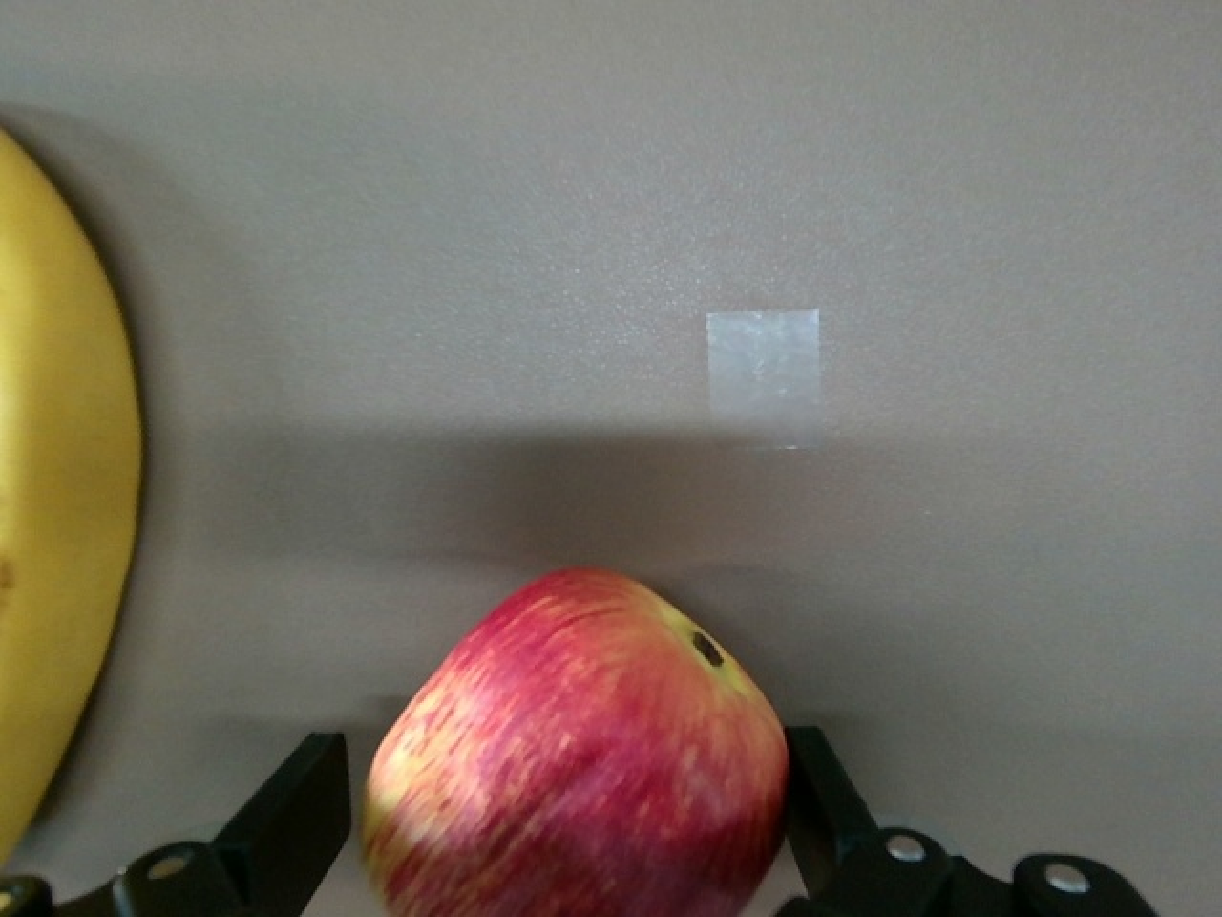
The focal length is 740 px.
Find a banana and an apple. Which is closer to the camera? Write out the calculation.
Banana: at (60, 518), depth ≈ 14.1 cm
Apple: at (583, 755), depth ≈ 11.3 cm
Compare the depths: 11.3 < 14.1
Closer to the camera: apple
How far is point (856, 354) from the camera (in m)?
0.153
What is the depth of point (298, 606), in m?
0.164
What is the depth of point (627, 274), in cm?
15.3
